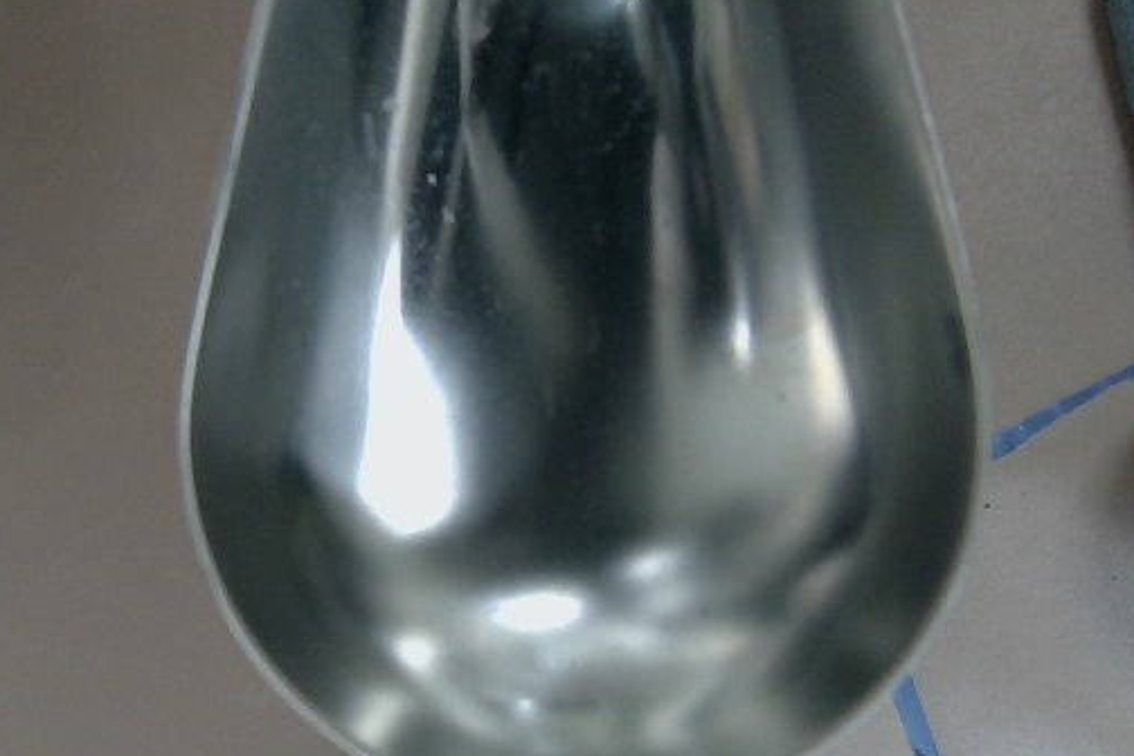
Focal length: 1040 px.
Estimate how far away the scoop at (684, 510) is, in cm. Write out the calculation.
True size: about 10.0 cm
Edges: (194, 510), (968, 510)
Apparent size = 968 - 194 = 774 px
Depth = focal length * true size / apparent size = 1040 * 10.0 / 774 = 13.4 cm
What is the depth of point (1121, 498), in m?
0.421
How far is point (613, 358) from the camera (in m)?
0.128
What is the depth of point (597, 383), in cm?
12.7
